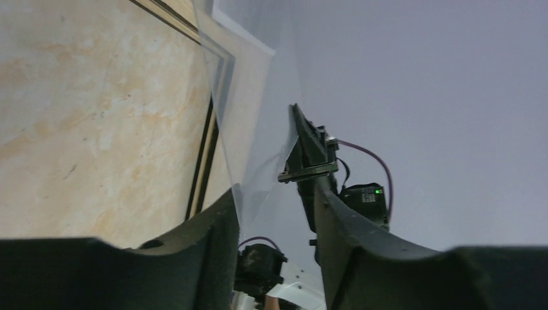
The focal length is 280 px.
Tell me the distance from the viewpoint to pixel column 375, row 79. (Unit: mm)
Maybe 747 mm.
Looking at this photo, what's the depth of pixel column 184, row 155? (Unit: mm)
About 337 mm.
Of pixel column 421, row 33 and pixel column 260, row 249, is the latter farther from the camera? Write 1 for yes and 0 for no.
0
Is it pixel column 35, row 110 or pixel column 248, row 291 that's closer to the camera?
Pixel column 35, row 110, it seems.
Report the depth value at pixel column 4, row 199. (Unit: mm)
Looks like 135 mm.
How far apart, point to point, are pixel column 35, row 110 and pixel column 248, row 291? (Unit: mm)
Somewhere around 482 mm.
